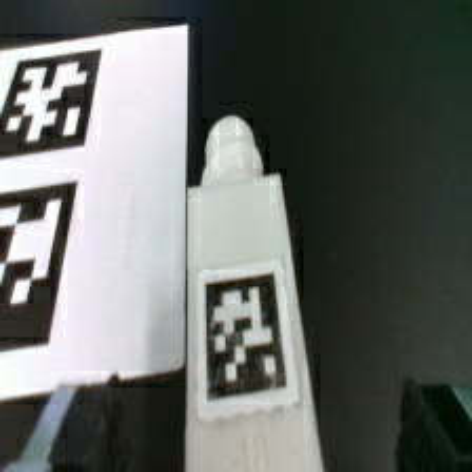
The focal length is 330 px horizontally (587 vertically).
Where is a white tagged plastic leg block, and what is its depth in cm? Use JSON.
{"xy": [249, 401], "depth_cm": 8.2}
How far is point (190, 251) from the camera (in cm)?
9.9
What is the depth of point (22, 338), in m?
0.12
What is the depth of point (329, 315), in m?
0.12
